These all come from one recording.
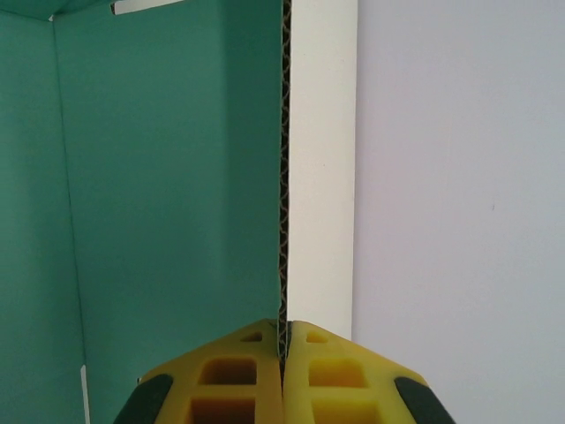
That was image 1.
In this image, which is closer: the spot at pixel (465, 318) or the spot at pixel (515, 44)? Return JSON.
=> {"result": "spot at pixel (515, 44)"}
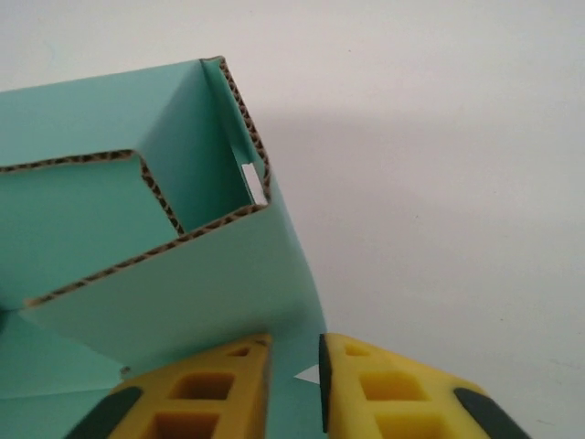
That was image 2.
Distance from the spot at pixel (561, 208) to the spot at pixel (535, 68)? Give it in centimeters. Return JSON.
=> {"result_cm": 13.8}
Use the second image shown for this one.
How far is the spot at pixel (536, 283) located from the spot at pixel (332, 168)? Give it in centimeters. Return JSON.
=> {"result_cm": 15.6}
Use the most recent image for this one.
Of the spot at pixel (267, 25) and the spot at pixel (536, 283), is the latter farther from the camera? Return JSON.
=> {"result": false}
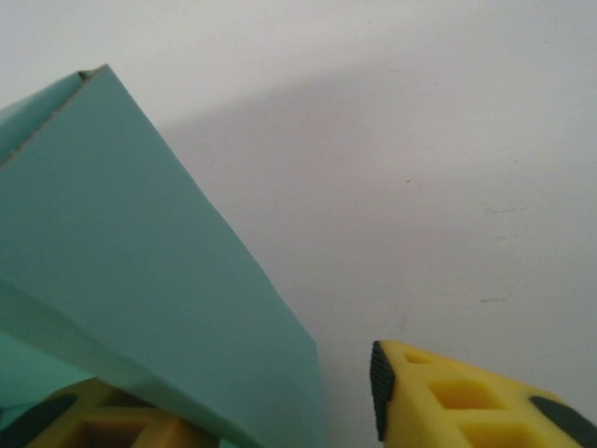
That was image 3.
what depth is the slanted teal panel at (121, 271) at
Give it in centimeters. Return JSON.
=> {"result_cm": 5.0}
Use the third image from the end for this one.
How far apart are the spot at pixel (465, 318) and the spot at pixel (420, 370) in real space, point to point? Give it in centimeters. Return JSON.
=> {"result_cm": 11.3}
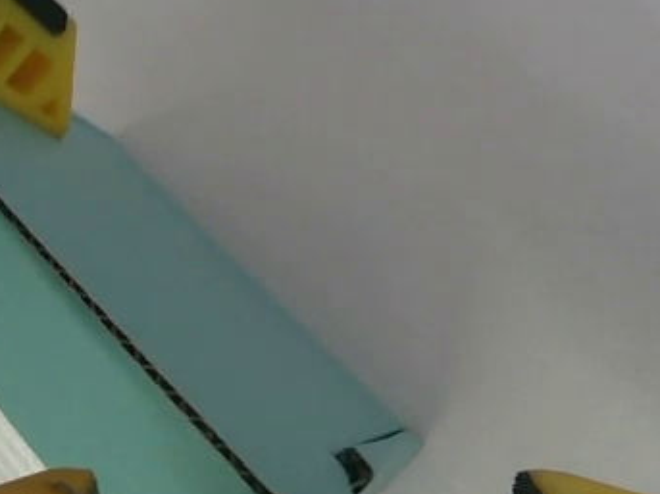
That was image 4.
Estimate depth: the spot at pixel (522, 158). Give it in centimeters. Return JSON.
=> {"result_cm": 23.2}
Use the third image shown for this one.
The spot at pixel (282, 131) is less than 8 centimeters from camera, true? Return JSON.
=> {"result": false}
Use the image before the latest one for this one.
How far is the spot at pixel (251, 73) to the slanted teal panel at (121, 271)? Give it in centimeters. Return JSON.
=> {"result_cm": 15.7}
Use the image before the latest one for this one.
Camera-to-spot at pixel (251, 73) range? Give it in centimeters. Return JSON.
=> {"result_cm": 18.4}
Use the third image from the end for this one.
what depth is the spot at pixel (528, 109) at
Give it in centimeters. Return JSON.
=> {"result_cm": 28.0}
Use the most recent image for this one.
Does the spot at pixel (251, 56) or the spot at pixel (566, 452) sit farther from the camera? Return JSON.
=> {"result": "spot at pixel (251, 56)"}
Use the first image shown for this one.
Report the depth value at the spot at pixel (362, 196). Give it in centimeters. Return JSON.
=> {"result_cm": 49.7}
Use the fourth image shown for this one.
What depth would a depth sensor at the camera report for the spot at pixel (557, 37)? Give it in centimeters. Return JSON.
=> {"result_cm": 23.7}
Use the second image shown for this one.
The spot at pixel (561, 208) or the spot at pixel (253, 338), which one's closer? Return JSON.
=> {"result": "spot at pixel (253, 338)"}
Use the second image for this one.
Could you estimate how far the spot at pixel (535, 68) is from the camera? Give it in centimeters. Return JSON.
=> {"result_cm": 30.0}
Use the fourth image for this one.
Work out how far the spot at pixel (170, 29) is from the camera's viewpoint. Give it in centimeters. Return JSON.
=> {"result_cm": 27.0}
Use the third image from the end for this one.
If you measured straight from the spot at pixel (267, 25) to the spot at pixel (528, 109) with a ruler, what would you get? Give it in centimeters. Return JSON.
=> {"result_cm": 26.6}
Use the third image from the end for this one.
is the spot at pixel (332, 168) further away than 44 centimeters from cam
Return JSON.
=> {"result": false}
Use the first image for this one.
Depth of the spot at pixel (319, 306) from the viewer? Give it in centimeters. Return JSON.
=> {"result_cm": 42.1}
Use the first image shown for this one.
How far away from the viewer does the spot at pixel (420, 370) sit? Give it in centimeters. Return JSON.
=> {"result_cm": 49.5}
